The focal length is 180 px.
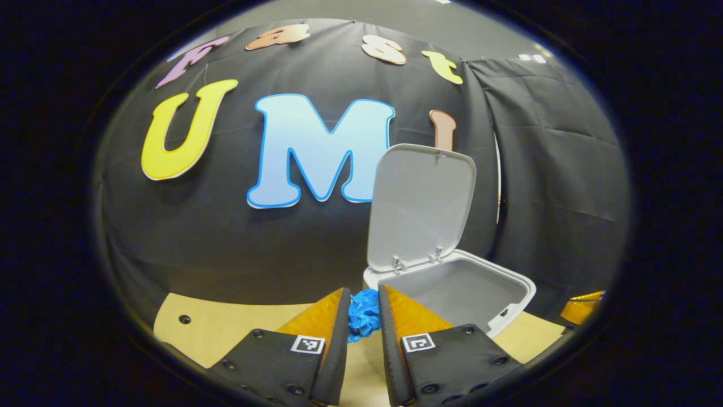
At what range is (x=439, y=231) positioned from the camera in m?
0.284

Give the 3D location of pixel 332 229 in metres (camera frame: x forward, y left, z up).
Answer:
(0.451, 0.074, -0.061)

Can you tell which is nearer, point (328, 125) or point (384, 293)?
point (384, 293)

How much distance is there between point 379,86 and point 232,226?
0.612 m

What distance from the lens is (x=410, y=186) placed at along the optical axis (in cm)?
23.8

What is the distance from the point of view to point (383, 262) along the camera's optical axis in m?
0.254

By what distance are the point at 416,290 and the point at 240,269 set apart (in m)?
0.434

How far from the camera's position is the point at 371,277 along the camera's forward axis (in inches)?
9.40

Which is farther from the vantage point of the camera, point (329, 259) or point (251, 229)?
point (329, 259)

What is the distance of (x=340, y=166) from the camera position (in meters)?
0.433

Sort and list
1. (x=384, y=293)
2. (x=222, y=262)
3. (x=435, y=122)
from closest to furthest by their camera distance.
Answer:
(x=384, y=293), (x=222, y=262), (x=435, y=122)

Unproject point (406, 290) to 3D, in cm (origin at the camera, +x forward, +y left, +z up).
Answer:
(26.6, -7.6, -15.6)

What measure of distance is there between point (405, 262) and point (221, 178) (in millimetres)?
448

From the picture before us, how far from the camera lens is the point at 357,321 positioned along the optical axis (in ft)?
0.335

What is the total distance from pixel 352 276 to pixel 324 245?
14.9 cm

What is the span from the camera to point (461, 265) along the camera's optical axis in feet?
0.926

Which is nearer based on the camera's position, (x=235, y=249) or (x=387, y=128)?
(x=235, y=249)

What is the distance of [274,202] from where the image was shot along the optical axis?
39.0 centimetres

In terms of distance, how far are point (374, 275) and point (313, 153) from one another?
0.332m

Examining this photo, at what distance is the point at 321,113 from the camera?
1.296 feet

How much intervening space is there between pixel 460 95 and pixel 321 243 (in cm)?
88.5

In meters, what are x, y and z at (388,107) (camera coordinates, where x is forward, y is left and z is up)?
(0.454, -0.082, 0.342)

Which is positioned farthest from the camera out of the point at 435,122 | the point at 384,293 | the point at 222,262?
the point at 435,122
